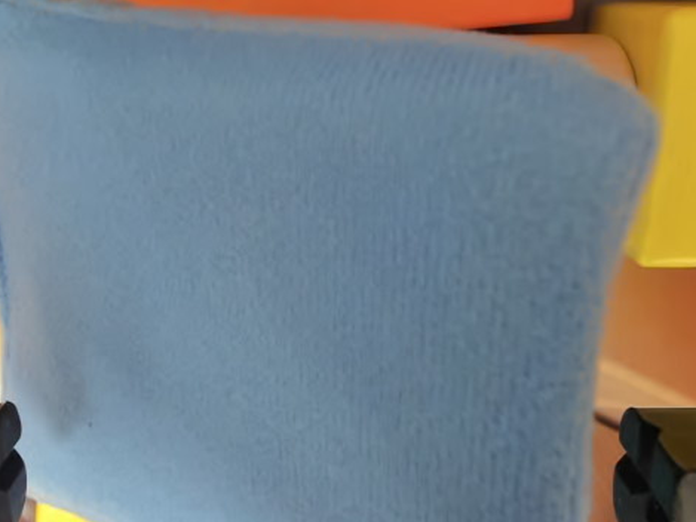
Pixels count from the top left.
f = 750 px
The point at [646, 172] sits 0.067 meters from the camera.
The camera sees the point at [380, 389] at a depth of 0.078 meters.
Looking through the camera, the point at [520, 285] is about 0.069 meters away.
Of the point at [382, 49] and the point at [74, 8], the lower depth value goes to the point at [382, 49].
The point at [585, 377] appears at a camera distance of 0.070 meters.
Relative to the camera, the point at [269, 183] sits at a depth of 0.080 meters.
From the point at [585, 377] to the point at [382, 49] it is 0.037 meters.
